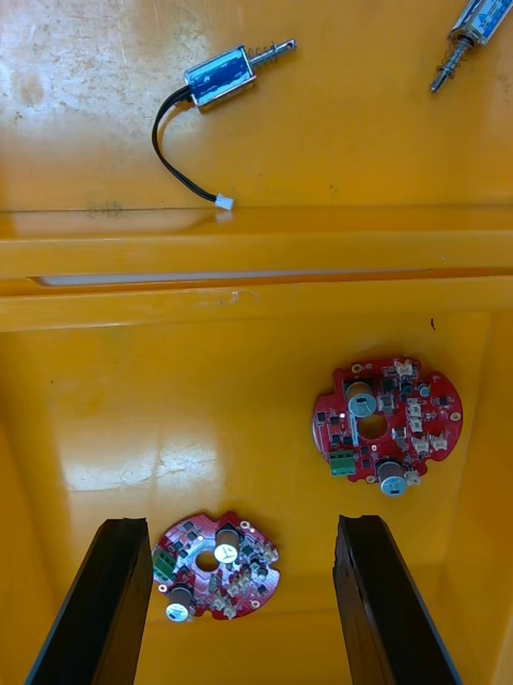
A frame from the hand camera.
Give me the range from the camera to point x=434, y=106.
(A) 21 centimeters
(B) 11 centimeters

(A)

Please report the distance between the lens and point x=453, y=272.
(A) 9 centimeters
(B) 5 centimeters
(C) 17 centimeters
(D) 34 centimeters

(C)

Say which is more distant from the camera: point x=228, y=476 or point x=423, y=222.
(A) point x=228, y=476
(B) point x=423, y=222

(A)

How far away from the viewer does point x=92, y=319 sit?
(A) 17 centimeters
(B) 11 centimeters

(A)

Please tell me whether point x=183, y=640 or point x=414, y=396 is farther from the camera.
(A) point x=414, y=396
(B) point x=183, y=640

(B)

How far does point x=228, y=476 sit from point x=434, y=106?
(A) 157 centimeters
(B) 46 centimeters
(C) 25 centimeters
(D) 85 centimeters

(C)

